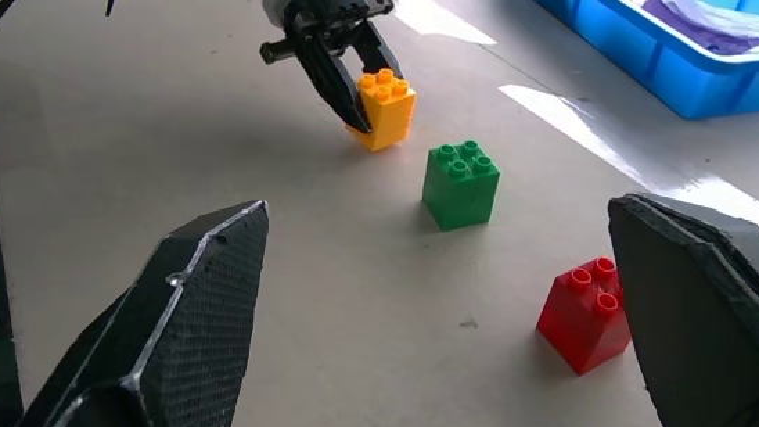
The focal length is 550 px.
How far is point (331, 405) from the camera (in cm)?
22.5
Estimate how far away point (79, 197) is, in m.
0.312
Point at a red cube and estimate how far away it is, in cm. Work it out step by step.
Pixel: (585, 314)
Edges: (564, 273), (607, 360)
Size in the image = sqrt((607 - 564)^2 + (360 - 273)^2) = 97 px
Physical size ≈ 4.3 cm
Distance from the camera = focal length * physical size / size in the image = 550 * 4.3 / 97 = 24.4 cm
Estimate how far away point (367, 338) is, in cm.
25.3
